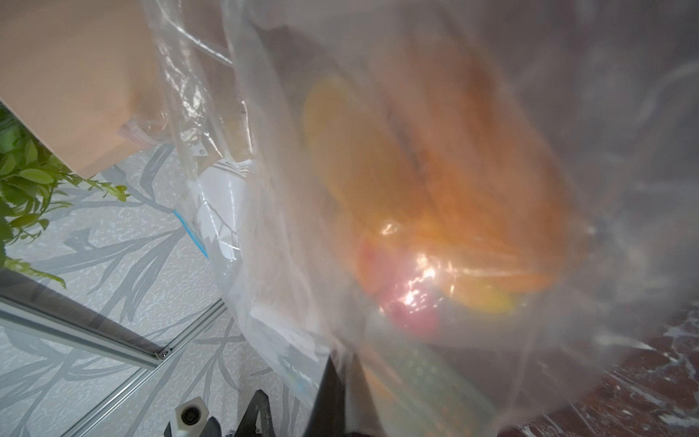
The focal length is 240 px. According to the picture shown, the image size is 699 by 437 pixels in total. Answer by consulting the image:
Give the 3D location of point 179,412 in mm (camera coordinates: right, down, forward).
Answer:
(-196, 219, 297)

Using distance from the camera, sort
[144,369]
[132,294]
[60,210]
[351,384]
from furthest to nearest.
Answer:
[144,369], [132,294], [60,210], [351,384]

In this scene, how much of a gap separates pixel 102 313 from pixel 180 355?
0.33 m

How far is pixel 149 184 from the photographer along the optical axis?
1.524ft

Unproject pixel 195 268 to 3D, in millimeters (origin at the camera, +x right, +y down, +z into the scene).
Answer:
(-409, 127, 687)

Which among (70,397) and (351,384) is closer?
(351,384)

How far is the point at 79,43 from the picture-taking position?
0.16 meters

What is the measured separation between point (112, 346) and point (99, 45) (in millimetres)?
650

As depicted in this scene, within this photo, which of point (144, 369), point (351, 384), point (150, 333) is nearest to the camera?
point (351, 384)

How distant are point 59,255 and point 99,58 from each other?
42.6cm

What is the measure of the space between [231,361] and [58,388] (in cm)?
38.3

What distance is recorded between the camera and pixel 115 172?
411 millimetres

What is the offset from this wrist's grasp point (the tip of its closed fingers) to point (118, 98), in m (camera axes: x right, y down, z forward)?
(-0.171, -0.137, 0.092)

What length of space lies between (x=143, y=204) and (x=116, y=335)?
14.17 inches

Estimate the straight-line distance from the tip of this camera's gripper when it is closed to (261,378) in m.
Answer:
0.85

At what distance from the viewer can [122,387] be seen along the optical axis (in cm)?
71.0

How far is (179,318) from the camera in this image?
0.75 m

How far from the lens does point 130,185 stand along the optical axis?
43.9cm

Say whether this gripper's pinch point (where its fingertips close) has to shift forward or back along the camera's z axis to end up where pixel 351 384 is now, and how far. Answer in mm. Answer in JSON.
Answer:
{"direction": "back", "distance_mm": 21}

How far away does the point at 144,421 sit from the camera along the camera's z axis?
695mm

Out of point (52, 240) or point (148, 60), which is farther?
point (52, 240)

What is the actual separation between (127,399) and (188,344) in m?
0.19

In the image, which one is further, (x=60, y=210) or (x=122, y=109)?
(x=60, y=210)

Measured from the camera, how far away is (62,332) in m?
0.45

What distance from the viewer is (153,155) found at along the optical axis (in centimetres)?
44.1

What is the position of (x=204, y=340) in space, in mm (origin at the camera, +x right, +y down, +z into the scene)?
(-460, 377, 820)

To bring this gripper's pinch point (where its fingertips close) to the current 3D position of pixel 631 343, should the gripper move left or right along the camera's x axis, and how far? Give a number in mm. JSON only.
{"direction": "right", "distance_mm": 193}
